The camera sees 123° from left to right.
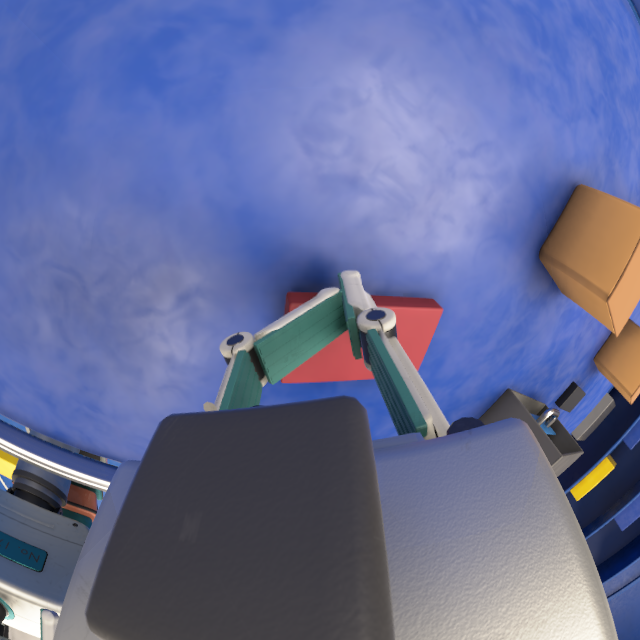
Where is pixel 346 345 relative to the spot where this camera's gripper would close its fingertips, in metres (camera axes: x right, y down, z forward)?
(0.017, 0.026, 0.041)

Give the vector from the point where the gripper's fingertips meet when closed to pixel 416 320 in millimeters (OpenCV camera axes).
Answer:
(71, 8, 43)

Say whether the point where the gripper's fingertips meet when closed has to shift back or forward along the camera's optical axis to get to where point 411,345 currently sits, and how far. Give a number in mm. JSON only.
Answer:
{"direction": "forward", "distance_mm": 56}

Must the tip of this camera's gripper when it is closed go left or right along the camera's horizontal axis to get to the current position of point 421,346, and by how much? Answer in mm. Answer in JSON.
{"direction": "right", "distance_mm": 81}

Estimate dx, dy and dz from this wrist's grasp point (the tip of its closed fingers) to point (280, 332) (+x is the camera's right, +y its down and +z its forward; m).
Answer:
(-0.020, 0.014, -0.038)

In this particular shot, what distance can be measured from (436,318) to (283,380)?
0.127 meters

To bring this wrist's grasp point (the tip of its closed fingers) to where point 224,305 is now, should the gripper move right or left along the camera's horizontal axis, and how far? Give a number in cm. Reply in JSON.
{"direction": "left", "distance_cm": 6.7}

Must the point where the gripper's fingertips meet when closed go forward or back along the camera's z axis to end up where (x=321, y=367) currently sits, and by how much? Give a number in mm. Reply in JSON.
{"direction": "forward", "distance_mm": 47}

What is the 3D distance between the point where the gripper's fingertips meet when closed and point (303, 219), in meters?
0.055

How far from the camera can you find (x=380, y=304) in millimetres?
204

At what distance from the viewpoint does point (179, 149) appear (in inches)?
5.28

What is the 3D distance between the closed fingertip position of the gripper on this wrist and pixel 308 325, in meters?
0.030

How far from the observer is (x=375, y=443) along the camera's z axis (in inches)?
2.31

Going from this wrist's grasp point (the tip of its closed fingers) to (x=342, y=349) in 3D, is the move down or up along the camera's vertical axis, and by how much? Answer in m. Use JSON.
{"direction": "down", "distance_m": 0.029}

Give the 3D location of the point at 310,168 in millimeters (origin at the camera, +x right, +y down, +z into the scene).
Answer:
(-6, -88, 158)

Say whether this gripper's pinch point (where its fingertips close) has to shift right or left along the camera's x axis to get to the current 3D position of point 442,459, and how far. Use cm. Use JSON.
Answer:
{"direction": "right", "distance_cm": 2.0}

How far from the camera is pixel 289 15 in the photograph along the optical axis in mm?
102

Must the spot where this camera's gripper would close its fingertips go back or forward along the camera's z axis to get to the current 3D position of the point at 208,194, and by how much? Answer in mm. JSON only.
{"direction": "back", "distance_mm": 20}

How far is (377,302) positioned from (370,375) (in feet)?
0.215
